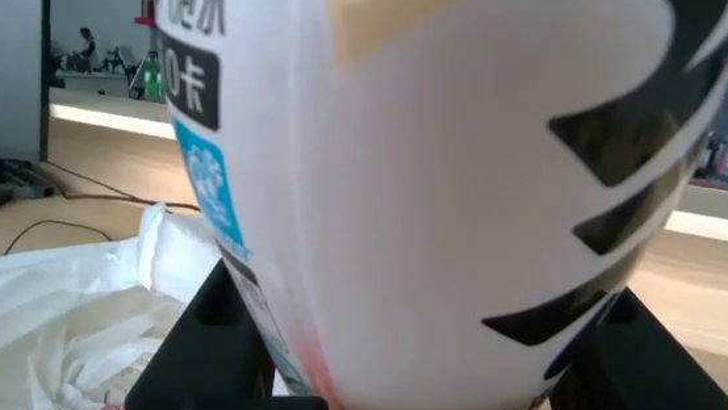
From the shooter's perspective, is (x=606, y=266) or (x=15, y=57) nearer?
(x=606, y=266)

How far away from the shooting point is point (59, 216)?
26.96 inches

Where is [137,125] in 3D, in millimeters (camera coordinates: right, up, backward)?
(-300, 105, -569)

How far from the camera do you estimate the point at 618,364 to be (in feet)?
0.24

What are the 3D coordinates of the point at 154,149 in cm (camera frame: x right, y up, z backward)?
(-33.6, 8.9, -68.8)

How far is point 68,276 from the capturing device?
1.185 ft

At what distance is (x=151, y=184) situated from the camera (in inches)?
28.22

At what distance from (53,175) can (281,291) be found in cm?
91.2

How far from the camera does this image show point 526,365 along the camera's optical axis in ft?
0.22

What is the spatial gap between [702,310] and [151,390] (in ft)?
1.89

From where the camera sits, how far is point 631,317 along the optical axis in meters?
0.08

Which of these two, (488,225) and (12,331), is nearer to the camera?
(488,225)

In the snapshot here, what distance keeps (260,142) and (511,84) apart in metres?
0.03

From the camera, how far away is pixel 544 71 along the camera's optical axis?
0.04 meters

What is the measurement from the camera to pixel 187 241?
257 mm

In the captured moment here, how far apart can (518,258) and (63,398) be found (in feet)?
1.31

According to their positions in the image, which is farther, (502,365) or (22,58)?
(22,58)

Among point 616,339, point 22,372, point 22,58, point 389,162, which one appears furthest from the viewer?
point 22,58

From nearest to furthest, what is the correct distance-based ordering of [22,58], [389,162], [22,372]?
1. [389,162]
2. [22,372]
3. [22,58]

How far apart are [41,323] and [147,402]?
400 millimetres

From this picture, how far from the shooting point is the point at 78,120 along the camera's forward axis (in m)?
0.60

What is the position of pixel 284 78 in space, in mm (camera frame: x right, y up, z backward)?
(-9, 14, -47)
